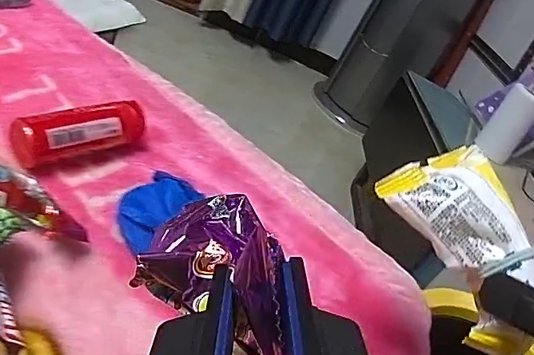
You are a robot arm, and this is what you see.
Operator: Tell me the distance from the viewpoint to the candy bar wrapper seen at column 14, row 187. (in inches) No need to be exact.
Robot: ~10 inches
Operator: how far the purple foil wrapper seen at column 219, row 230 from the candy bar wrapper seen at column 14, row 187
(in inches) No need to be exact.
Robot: ~6 inches
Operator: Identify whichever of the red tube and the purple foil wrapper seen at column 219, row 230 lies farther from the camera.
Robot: the red tube
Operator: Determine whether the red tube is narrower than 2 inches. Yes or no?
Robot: yes
